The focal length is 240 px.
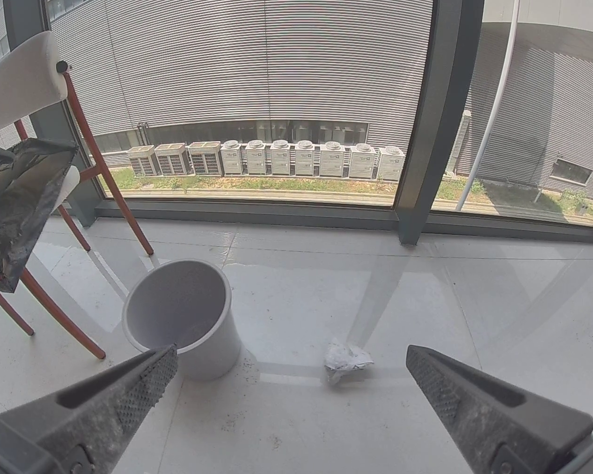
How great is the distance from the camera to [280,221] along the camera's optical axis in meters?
0.93

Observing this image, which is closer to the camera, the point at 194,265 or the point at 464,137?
the point at 194,265

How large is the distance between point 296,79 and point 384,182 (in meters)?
0.47

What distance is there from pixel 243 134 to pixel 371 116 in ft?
1.44

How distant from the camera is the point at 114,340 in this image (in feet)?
1.89

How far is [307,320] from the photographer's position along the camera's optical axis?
651 millimetres

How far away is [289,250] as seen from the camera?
2.778 ft

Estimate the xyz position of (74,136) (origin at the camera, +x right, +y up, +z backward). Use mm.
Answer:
(-962, 431, -777)

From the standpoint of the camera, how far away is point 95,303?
0.66m

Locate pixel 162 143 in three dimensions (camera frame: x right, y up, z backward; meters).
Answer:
(-0.519, 0.361, -0.834)

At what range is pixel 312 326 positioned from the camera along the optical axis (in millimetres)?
638

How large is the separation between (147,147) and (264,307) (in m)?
0.77

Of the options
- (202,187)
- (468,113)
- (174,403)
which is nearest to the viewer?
(174,403)

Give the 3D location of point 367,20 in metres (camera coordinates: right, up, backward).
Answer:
(0.205, 0.612, -0.534)

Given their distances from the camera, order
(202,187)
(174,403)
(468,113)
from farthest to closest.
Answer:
(202,187)
(468,113)
(174,403)

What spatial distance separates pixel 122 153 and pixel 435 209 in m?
1.32

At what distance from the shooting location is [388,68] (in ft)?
2.03

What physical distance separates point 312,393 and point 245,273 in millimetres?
410

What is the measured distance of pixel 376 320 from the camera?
2.114ft

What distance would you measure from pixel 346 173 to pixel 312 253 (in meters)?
0.32

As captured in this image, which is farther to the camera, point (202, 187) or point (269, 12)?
point (202, 187)

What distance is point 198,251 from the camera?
84.1cm

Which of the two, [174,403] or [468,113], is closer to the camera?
[174,403]
